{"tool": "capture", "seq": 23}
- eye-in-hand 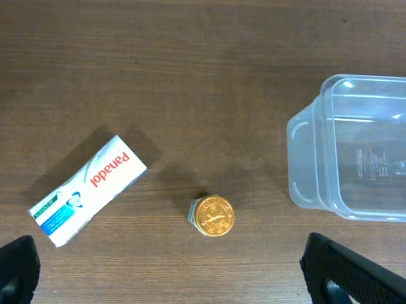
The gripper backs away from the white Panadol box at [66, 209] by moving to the right.
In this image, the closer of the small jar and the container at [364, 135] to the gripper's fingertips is the small jar.
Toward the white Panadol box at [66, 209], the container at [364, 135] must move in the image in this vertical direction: down.
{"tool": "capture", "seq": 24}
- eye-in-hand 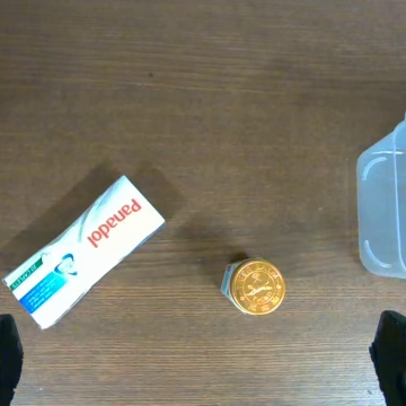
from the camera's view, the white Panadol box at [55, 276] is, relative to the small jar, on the left.
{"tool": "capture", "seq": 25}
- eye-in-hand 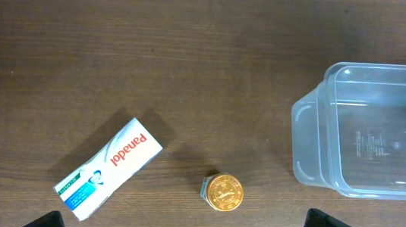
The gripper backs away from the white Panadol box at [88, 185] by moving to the right.
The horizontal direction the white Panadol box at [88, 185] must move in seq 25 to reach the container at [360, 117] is right.
